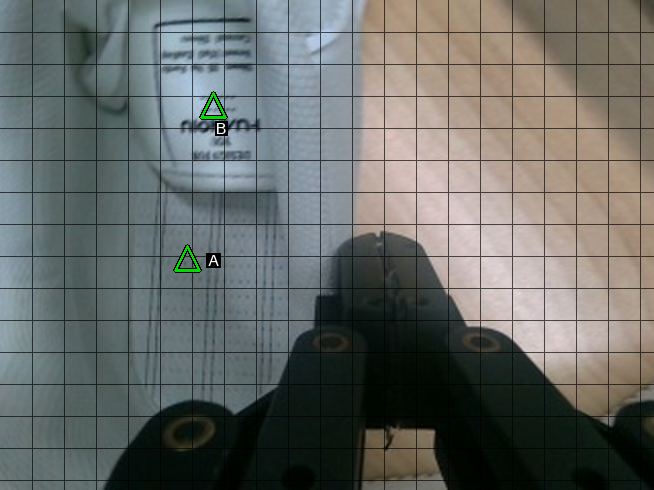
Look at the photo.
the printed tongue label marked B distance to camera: 14.9 centimetres.
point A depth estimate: 17.2 centimetres.
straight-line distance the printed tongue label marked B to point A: 5.9 centimetres.
